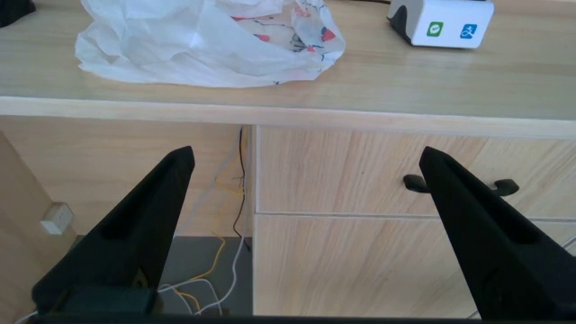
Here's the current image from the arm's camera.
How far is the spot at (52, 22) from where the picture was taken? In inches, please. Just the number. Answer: 15.1
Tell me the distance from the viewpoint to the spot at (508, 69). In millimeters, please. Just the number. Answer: 355
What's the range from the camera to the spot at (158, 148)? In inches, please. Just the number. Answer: 36.2
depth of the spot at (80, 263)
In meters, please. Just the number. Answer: 0.072
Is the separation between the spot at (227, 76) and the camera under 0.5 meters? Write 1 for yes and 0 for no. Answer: 1
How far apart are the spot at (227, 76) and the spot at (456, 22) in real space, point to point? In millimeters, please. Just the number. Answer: 307
